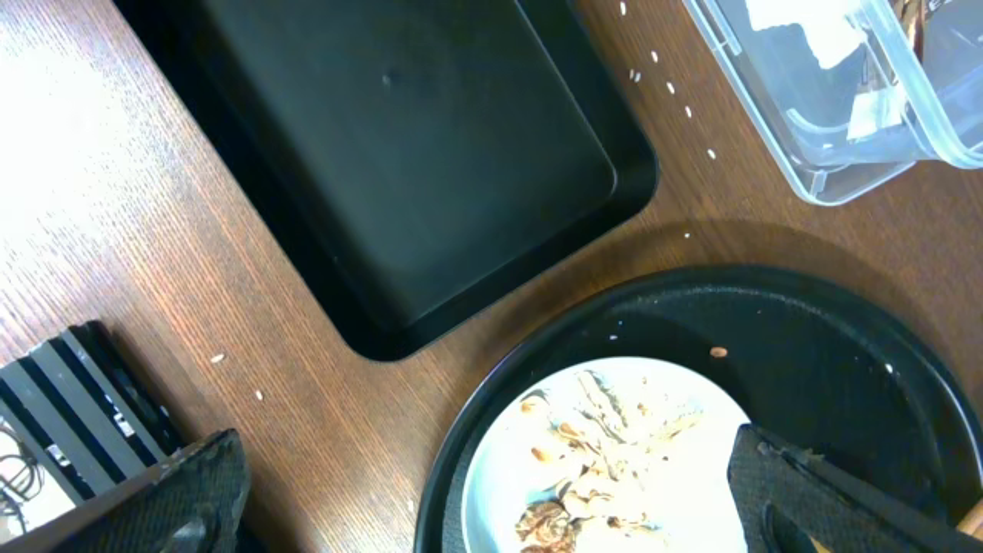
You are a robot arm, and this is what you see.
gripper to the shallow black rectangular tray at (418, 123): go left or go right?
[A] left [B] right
A
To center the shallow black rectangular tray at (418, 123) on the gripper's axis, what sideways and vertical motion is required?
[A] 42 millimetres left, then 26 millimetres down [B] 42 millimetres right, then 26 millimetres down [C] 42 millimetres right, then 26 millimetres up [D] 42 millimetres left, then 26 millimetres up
D
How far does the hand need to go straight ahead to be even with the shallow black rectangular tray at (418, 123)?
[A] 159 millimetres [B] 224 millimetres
B
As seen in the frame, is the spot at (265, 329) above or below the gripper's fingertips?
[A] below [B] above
B
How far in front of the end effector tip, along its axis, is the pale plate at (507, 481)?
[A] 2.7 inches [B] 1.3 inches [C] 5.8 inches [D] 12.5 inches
C
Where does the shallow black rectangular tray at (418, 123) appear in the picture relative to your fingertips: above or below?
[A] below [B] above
B
